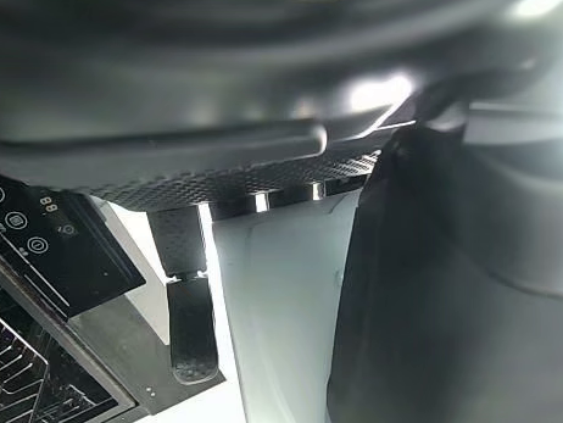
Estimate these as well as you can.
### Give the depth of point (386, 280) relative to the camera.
82 millimeters.

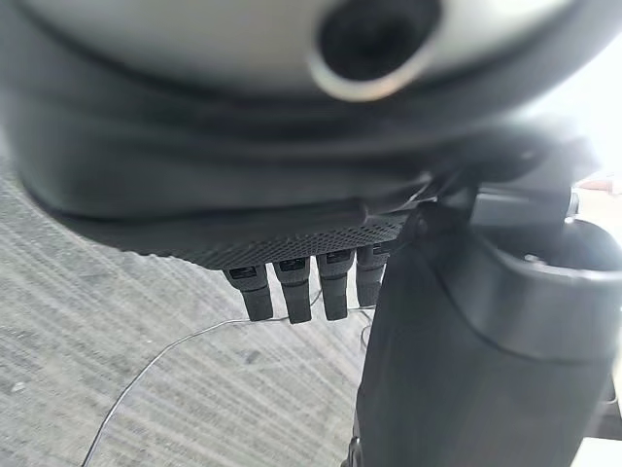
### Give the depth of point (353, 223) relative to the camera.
71 millimeters.

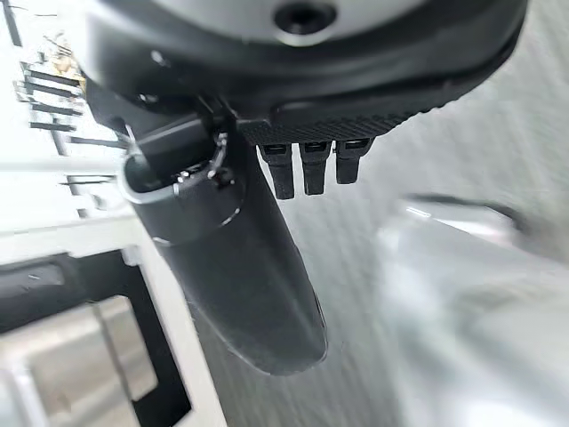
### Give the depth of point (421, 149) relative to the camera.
526 millimeters.

